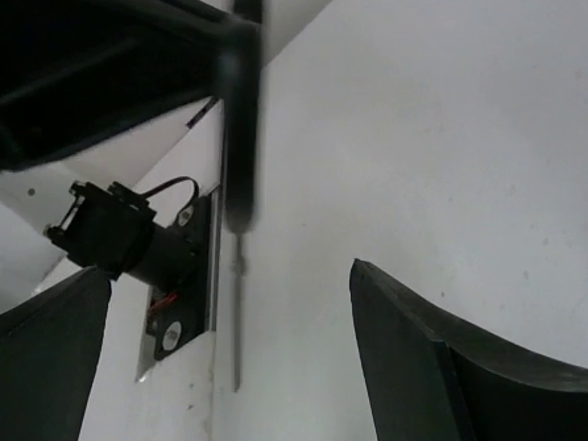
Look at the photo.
Query: Let me know the depth of the point at (181, 395). [cm]
Result: 44.9 cm
Query: How far is the point at (181, 395) to the point at (3, 395)? [cm]
Result: 39.1 cm
Query: I want to know how far the point at (3, 395) is from the camera. [cm]
Result: 8.2 cm
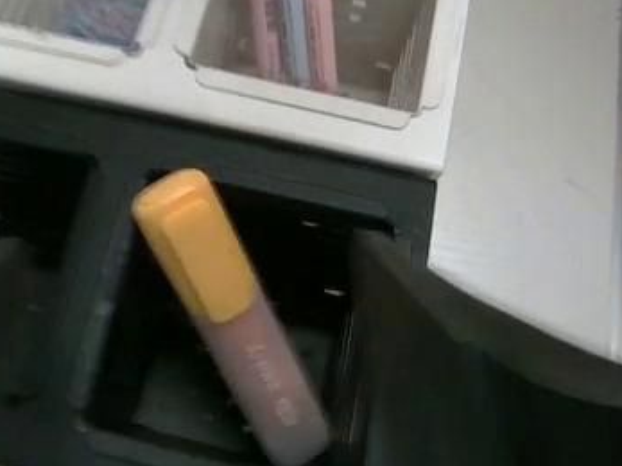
Query: Let me know the depth of the point at (366, 24). [cm]
Result: 30.8 cm
Query: How far is the point at (379, 88) to the point at (445, 38)? [cm]
Result: 11.2 cm
Query: I want to know how far the point at (354, 163) is from the camera. [cm]
Result: 22.0 cm
